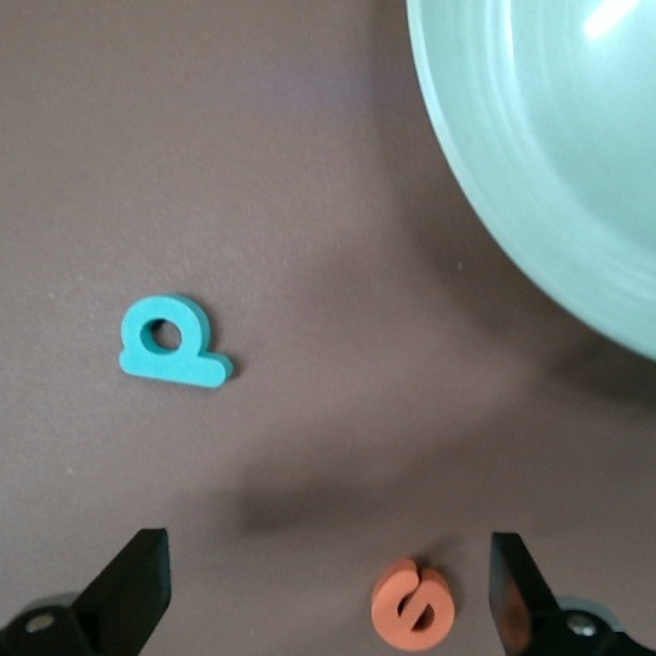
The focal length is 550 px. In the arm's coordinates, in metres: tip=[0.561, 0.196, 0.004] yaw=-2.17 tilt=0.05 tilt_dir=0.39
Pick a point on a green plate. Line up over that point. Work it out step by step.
Green plate: at (632, 143)
Where the gripper would land: (338, 531)
Gap right in the picture ~ 0.086 m
Gap up in the picture ~ 0.116 m
Picture right, in the arm's axes = (cos(yaw), sin(yaw)) = (cos(-2.17), sin(-2.17)) = (-0.564, -0.826)
Picture up, in the arm's axes = (-sin(yaw), cos(yaw)) = (0.826, -0.564)
Move = gap right * picture right + gap up * picture up = 0.086 * (-0.564, -0.826) + 0.116 * (0.826, -0.564) = (0.047, -0.136) m
Goal = tip + move = (0.561, 0.196) + (0.047, -0.136) = (0.608, 0.060) m
Distance to move = sqrt(0.047**2 + (-0.136)**2) = 0.144 m
Lined up before moving (within 0.02 m)? 0.144 >= 0.02, so no
